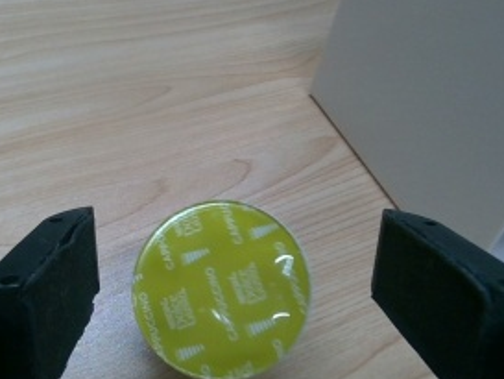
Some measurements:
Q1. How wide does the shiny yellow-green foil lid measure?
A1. 5 centimeters

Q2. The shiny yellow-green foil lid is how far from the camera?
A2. 12 centimeters

